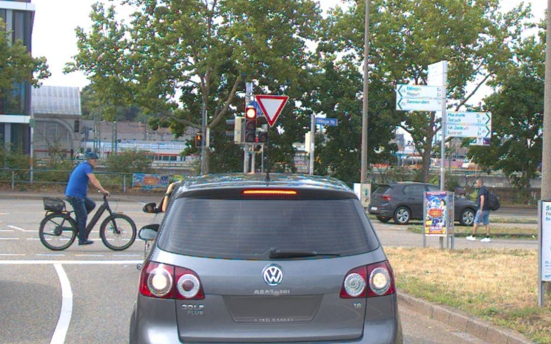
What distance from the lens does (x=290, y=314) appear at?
540 centimetres

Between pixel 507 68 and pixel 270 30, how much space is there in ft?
40.6

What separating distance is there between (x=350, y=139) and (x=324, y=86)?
2.89 m

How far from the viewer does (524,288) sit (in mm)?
11614

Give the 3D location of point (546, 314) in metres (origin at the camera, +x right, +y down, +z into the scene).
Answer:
(2.80, 1.40, 9.28)

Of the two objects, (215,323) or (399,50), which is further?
(399,50)

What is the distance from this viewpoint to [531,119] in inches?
1972

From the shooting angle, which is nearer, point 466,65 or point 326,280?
point 326,280

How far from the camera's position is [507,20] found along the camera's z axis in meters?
48.7

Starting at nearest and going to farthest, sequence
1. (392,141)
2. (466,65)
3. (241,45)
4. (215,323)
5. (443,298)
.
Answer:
1. (215,323)
2. (443,298)
3. (241,45)
4. (466,65)
5. (392,141)

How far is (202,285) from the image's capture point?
5369mm

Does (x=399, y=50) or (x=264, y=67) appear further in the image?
(x=264, y=67)

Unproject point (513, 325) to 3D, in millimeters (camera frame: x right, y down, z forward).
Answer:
(2317, 1428, 8756)

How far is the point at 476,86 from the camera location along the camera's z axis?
47779mm

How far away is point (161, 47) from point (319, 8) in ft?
25.4

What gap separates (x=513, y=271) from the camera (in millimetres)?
14358

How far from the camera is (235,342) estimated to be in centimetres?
531

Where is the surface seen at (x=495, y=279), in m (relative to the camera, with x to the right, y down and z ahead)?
(3.12, 1.46, 12.83)

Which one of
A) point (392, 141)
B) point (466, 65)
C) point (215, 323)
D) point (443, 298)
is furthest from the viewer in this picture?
point (392, 141)

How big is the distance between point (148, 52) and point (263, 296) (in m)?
39.5

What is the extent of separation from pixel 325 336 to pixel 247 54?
38906 millimetres

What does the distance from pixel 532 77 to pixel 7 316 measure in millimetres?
42823

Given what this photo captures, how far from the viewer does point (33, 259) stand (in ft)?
54.5
